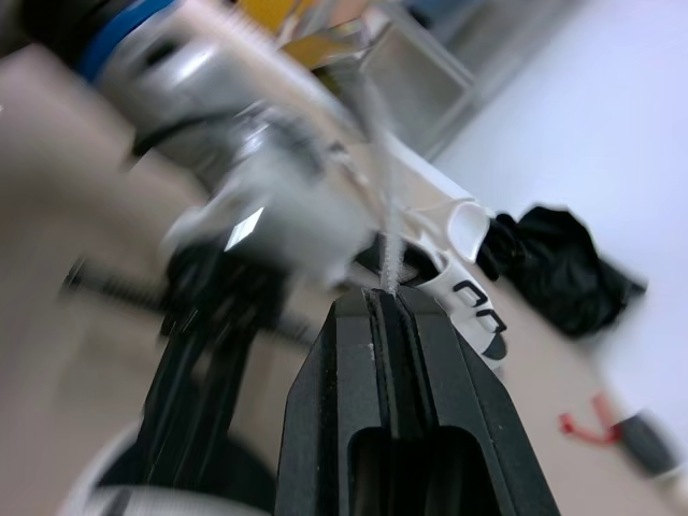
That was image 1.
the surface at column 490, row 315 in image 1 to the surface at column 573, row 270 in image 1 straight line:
34.3 cm
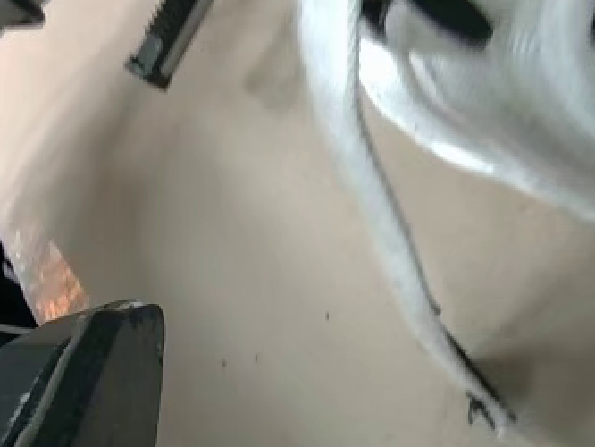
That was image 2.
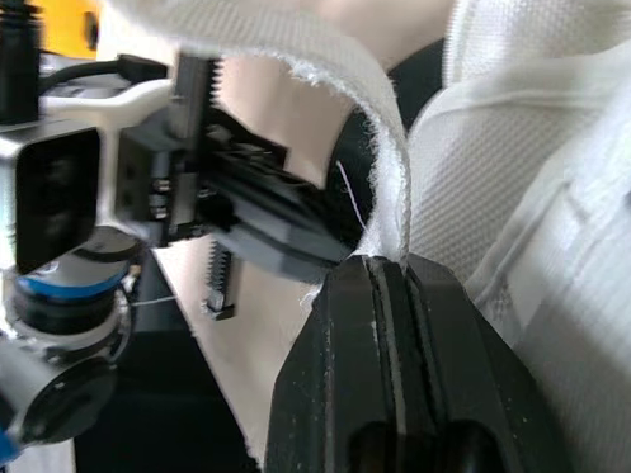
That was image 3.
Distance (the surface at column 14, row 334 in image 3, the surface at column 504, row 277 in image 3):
28.3 cm
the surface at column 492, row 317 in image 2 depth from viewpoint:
14.7 cm
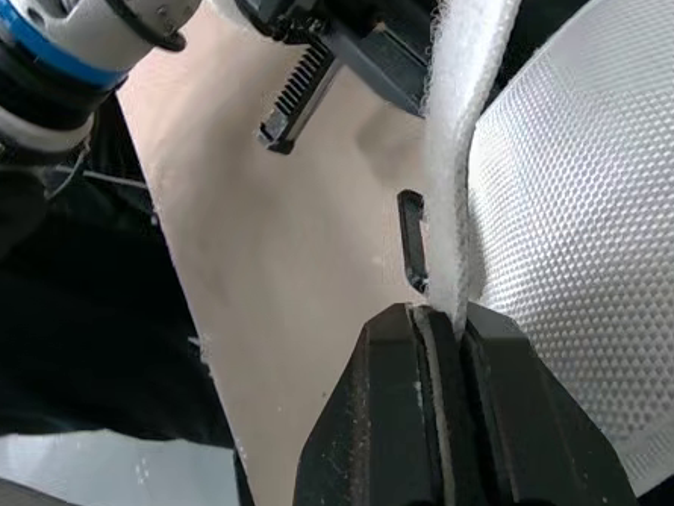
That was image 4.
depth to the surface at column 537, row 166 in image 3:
8.9 cm
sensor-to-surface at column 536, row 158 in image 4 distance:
12.4 cm
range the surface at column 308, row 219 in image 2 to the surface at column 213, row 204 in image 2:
4.7 cm
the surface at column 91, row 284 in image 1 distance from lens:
16.8 cm
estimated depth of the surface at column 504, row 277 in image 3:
8.8 cm
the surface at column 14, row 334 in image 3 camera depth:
28.3 cm
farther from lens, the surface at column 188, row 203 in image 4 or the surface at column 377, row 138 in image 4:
the surface at column 188, row 203 in image 4
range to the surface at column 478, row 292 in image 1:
34.8 cm
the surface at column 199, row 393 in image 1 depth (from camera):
16.1 cm
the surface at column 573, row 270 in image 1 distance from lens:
62.7 cm
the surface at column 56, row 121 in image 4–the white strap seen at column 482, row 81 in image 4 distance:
23.4 cm
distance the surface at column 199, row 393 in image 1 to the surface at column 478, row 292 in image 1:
25.2 cm
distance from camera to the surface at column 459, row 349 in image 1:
6.9 cm
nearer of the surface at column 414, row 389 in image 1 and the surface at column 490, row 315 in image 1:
the surface at column 414, row 389 in image 1
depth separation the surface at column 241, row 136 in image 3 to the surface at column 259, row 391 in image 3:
8.8 cm
